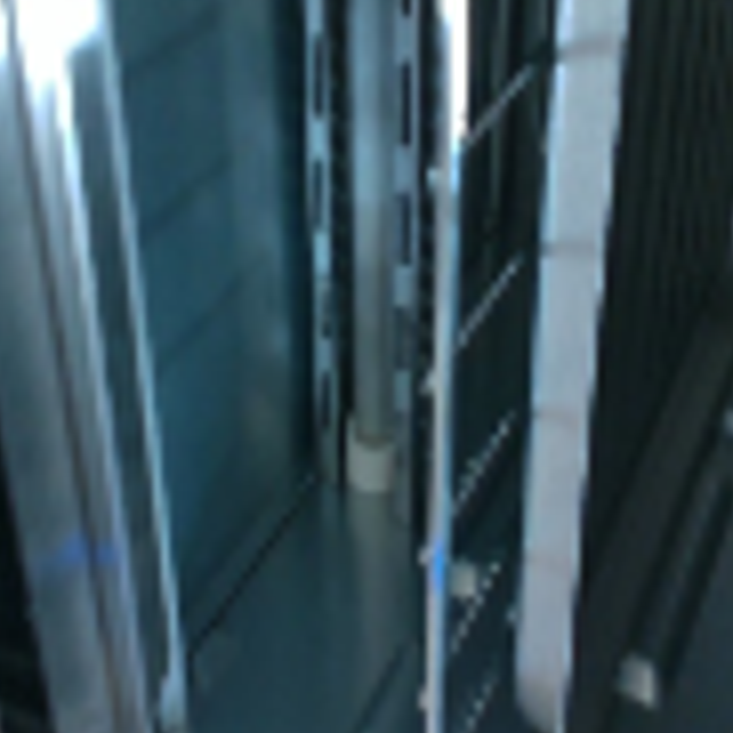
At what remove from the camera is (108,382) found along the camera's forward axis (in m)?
0.193

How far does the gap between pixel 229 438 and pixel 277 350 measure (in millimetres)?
24

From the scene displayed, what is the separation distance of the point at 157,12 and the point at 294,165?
0.061 metres

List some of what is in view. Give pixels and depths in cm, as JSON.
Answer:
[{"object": "oven", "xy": [68, 438], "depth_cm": 19.3}]

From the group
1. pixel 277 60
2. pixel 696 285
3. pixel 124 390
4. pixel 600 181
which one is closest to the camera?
pixel 600 181

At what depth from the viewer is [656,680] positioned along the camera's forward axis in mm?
243

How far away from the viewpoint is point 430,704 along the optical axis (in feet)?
0.541

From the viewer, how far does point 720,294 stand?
1.101 feet

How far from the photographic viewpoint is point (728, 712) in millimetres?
239

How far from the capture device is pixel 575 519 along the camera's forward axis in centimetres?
18.0

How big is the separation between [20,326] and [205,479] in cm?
7.3

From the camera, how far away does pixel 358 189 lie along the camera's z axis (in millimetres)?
255

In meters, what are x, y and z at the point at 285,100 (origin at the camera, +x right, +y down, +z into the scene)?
(-0.020, -0.049, 0.246)

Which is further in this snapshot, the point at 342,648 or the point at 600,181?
the point at 342,648

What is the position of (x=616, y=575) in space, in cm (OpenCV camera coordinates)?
(6.2, 3.9, 24.7)

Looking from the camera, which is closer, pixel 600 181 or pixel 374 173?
pixel 600 181

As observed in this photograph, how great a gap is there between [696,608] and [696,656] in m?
0.013

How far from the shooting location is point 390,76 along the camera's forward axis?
23.9 centimetres
